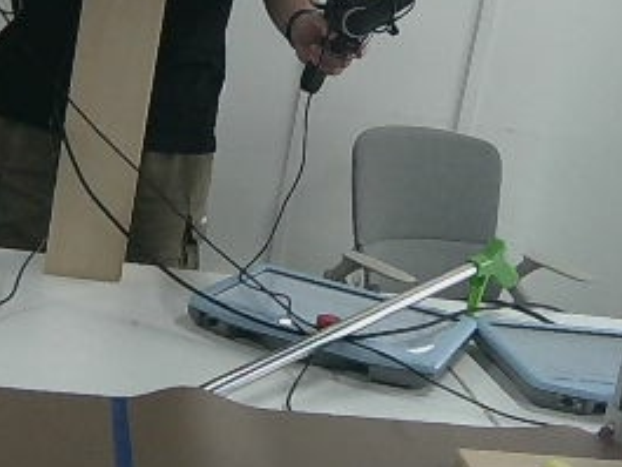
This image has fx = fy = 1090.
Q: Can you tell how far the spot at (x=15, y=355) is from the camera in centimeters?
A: 106 centimetres
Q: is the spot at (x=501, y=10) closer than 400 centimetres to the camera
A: yep
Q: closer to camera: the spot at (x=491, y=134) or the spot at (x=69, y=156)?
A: the spot at (x=69, y=156)
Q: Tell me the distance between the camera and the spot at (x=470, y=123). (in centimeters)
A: 283 centimetres
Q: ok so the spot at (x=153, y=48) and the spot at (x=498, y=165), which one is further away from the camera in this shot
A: the spot at (x=498, y=165)
